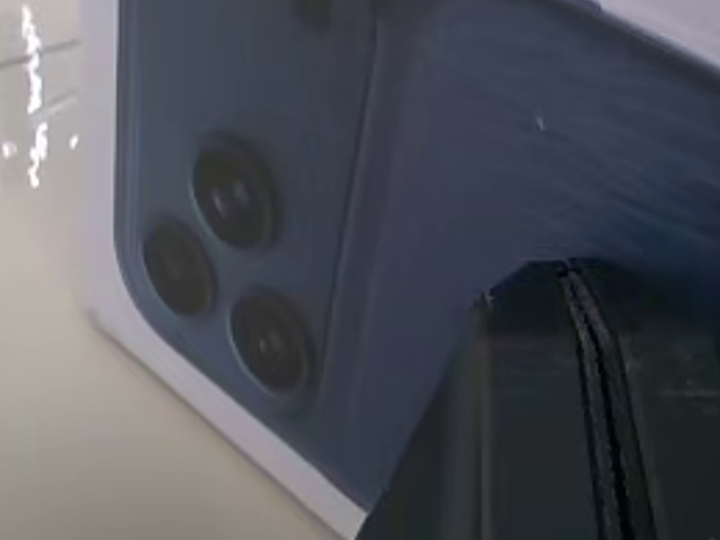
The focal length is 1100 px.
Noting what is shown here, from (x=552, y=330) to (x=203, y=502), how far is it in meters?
0.087

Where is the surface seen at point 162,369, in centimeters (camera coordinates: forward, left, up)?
(16.6, 2.9, -1.5)

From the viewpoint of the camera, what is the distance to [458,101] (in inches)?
4.20

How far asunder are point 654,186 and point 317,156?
4.3cm

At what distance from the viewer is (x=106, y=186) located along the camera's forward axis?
0.156 m

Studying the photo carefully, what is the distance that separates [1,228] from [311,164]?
0.298 feet

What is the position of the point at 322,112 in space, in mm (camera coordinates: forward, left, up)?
(121, 4, 17)

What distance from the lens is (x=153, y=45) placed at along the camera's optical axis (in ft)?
0.446

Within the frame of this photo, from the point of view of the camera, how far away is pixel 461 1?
0.103 m

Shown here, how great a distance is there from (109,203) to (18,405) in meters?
0.033

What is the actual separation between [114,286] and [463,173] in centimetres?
7.5

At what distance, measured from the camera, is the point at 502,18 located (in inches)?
3.94

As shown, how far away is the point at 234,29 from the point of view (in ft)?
0.410

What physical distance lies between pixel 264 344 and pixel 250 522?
2.5 centimetres

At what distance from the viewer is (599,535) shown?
0.061m

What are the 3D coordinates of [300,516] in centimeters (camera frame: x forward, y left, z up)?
(15.3, 0.8, -3.4)

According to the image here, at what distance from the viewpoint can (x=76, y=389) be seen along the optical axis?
0.168 metres

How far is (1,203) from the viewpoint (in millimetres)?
201
